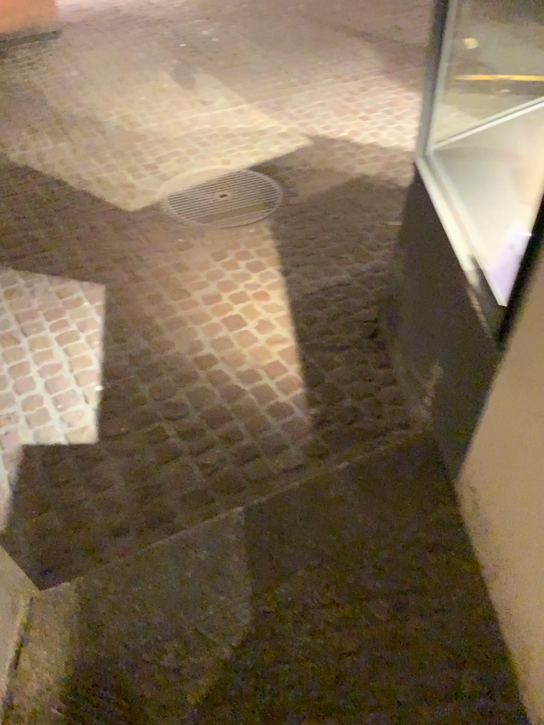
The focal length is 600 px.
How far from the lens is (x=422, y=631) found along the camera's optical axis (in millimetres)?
1555

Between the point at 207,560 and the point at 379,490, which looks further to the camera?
the point at 379,490

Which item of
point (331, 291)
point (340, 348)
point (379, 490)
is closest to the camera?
point (379, 490)

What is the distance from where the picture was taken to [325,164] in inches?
151

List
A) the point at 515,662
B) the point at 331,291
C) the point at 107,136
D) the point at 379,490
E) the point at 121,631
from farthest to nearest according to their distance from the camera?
the point at 107,136 → the point at 331,291 → the point at 379,490 → the point at 121,631 → the point at 515,662

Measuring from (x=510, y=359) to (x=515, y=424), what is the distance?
156mm

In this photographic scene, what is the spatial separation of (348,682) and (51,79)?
4.84 metres

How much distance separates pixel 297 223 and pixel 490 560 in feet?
7.06

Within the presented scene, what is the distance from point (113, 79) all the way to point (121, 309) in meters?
2.94

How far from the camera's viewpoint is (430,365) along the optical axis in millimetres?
2117

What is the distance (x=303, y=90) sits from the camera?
475 cm

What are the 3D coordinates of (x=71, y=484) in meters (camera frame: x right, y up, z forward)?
(-0.68, -0.44, 2.04)

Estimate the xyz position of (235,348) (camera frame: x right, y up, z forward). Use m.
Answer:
(-0.15, 0.03, 2.54)

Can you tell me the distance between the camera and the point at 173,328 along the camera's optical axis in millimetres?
2627

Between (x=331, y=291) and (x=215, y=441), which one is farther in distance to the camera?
(x=331, y=291)

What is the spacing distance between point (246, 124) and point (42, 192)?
156cm

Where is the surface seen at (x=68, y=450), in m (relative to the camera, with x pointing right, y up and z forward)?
(-0.72, -0.34, 2.13)

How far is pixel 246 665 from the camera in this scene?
1.51 m

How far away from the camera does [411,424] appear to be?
2.21 metres

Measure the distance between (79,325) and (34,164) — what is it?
165 cm

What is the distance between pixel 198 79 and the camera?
488 centimetres

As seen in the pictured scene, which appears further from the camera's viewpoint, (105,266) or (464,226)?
(105,266)

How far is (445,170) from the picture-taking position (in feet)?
6.33
